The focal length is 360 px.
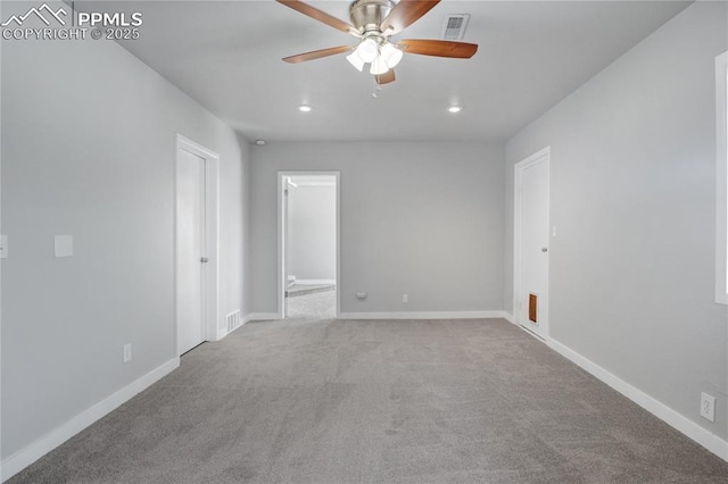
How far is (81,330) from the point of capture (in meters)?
2.21

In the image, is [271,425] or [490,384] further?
[490,384]

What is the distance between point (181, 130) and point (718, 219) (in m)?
4.01

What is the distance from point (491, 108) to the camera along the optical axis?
12.5 feet

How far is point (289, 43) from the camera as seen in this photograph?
8.26 ft

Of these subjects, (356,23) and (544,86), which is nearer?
(356,23)

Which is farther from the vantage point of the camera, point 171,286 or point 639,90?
point 171,286

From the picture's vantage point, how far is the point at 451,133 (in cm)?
472

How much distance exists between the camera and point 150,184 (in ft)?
9.57

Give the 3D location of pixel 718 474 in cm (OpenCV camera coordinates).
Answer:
(178, 117, 181)

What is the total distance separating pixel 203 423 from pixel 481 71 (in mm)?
3292

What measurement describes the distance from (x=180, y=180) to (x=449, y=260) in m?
3.57

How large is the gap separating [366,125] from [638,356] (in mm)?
3460

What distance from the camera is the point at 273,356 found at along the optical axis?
3592 millimetres

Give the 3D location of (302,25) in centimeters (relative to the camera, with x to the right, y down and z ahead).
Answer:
(-39, -138, 230)

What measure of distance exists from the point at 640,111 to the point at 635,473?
229 centimetres

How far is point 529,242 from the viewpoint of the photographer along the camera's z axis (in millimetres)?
4488

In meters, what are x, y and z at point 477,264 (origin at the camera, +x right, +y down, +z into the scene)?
(1.63, 0.32, 5.21)

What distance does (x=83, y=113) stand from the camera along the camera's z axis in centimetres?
224

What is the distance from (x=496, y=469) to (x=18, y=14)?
11.0 feet

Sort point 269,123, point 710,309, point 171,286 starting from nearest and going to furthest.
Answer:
point 710,309 < point 171,286 < point 269,123

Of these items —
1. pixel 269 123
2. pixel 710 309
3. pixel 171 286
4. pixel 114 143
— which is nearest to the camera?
pixel 710 309

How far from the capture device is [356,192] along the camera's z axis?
518 cm
